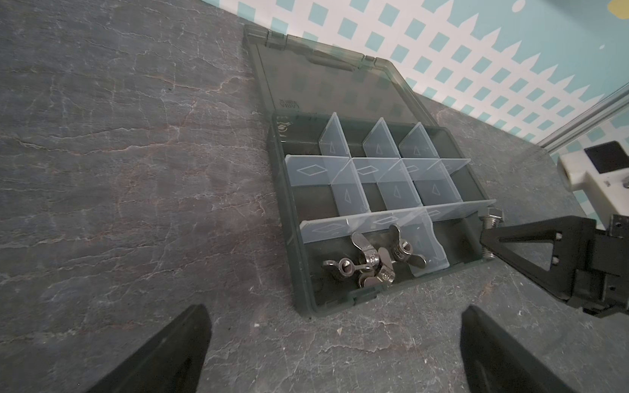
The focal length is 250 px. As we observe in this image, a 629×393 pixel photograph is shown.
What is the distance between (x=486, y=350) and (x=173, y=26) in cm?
45.2

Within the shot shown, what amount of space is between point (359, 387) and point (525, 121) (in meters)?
0.737

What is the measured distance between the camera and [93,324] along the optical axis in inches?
7.55

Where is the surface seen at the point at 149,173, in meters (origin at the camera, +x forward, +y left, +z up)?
(0.249, 0.155, 0.022)

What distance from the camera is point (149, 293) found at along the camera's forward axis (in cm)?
21.0

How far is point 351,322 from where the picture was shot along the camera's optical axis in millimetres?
253

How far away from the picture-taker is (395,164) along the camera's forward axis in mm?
303

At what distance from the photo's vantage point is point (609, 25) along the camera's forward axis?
16.84 inches

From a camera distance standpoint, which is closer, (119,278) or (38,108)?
(119,278)

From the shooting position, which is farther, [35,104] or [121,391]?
[35,104]

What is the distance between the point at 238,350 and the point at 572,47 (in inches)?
29.94

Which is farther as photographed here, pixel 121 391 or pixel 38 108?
pixel 38 108

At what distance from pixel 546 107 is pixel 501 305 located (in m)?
0.548

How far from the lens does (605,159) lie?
212mm

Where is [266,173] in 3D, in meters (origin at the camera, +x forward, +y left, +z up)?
(0.294, 0.053, 0.027)

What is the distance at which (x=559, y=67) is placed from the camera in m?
0.502

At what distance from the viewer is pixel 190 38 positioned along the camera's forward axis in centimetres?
34.9
